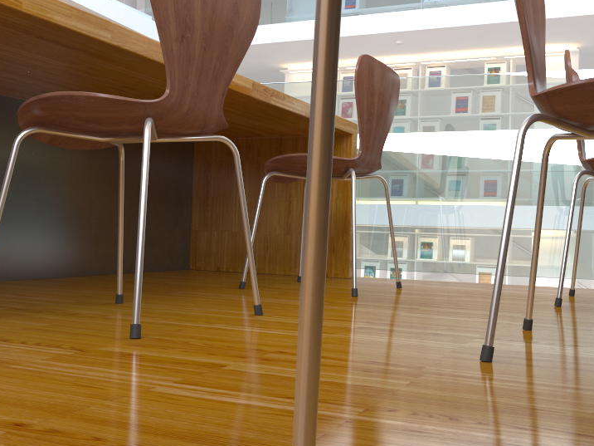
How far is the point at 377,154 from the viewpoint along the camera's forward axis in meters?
2.30

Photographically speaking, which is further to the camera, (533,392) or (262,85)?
(262,85)

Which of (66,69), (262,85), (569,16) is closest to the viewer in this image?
(66,69)

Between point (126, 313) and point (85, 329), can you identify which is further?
point (126, 313)

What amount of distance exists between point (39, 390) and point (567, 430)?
0.53m

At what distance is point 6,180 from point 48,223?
108cm

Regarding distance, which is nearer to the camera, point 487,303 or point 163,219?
point 487,303

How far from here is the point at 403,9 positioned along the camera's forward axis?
25.8 feet

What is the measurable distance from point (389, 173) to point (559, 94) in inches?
73.6

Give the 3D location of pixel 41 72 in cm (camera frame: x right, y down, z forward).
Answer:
(-65, -38, 186)

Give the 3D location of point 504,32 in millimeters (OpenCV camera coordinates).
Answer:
(2195, -2006, 7678)

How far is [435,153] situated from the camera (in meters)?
2.85

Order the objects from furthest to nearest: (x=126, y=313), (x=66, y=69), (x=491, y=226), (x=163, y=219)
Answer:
(x=163, y=219)
(x=491, y=226)
(x=66, y=69)
(x=126, y=313)

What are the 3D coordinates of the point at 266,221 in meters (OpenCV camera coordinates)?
(-0.12, -0.01, 2.99)

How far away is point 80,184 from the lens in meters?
2.52

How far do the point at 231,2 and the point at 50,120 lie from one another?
16.1 inches

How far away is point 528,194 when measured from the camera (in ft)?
8.94

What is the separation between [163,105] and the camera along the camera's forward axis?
1293mm

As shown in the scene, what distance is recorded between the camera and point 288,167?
2.23m

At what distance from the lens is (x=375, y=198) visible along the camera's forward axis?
2.93 metres

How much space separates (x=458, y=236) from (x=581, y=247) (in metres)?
0.44

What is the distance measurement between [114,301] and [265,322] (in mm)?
478

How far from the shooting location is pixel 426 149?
113 inches
